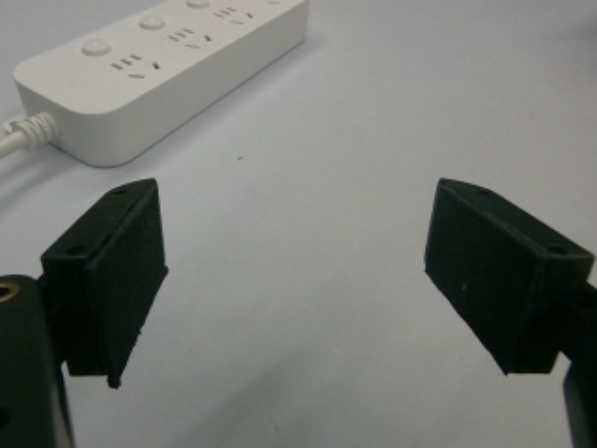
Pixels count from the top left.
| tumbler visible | No. |
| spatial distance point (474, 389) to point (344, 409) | 0.05 m. |
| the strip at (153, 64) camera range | 0.21 m. |
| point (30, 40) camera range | 0.27 m. |
